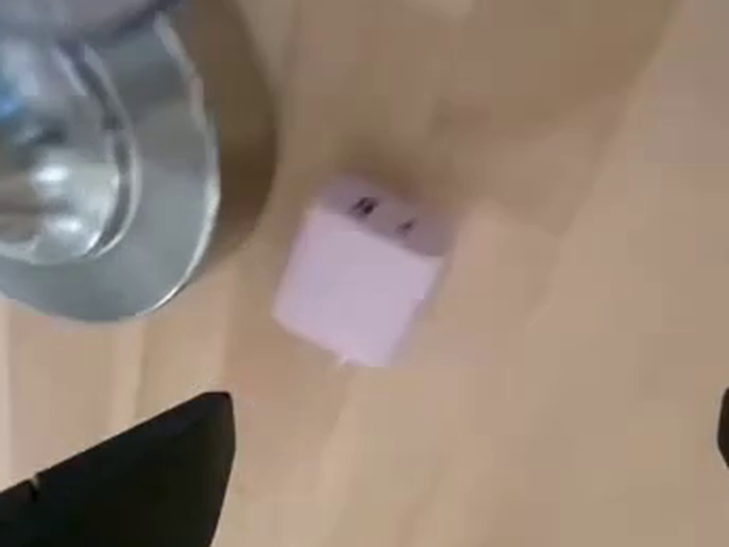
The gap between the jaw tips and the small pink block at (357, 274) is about 96mm.
